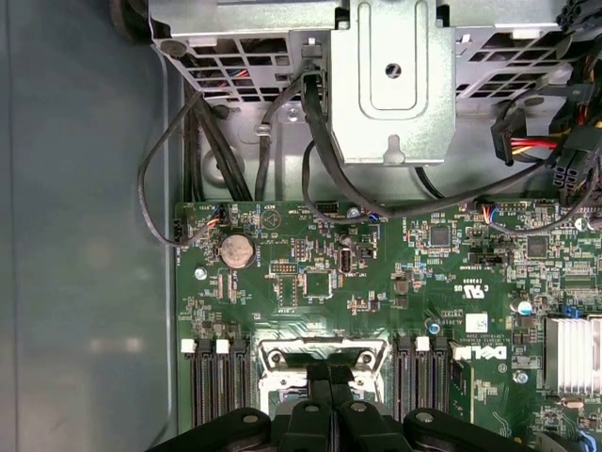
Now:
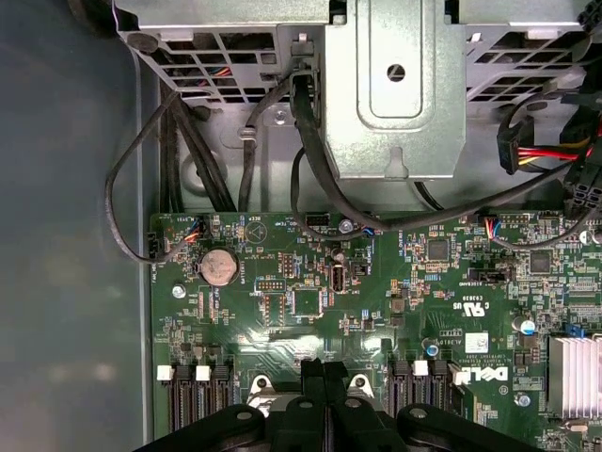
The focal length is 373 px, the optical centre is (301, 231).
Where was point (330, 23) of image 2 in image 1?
[336, 28]
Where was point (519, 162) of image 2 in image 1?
[513, 152]
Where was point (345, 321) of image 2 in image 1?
[353, 302]
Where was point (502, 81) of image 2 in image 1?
[497, 78]
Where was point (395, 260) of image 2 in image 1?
[399, 245]
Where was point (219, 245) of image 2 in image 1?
[237, 231]
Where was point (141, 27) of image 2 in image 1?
[173, 35]
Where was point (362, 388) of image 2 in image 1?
[369, 364]
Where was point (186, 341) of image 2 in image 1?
[207, 319]
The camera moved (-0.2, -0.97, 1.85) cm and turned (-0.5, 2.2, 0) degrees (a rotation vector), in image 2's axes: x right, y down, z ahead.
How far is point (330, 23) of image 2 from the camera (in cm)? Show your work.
In image 1: (336, 28)
Lens distortion: small
Without the rotation = (336, 28) rotated by (0.5, -2.2, 0) degrees = (322, 24)
Shift in x = 322 - 330 = -8 px, too small to triangulate
Estimated depth: about 12.9 cm
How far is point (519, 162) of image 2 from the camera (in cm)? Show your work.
In image 1: (513, 152)
Lens distortion: small
Without the rotation = (513, 152) rotated by (0.5, -2.2, 0) degrees = (495, 150)
Shift in x = 495 - 519 = -24 px
Pixels from centre = 495 - 301 = 194 px
Depth = (focal length * move right - pixels from centre * move ahead) / shift = (373 * (-0.2) - 194 * 1.85) / (-24) = (-74.6 - 358.9) / (-24) = -433.5 / (-24) = 18.1 cm
